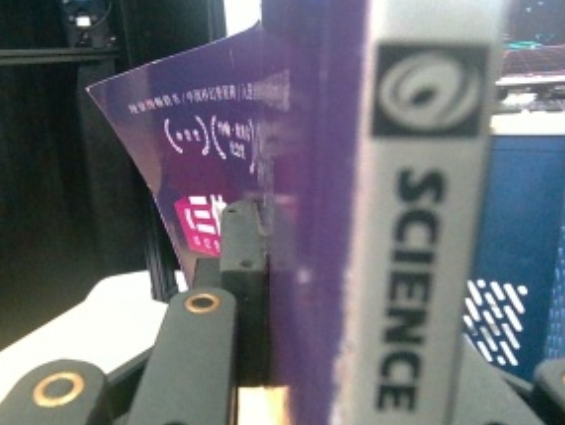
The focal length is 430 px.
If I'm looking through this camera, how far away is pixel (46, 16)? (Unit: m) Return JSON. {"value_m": 1.27}
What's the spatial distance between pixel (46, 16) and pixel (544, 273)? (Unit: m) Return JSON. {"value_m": 1.46}
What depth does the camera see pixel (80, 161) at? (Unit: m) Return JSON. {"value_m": 1.45}
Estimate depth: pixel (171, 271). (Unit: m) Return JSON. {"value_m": 1.75}
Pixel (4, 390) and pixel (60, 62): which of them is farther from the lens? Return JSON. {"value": "pixel (60, 62)"}
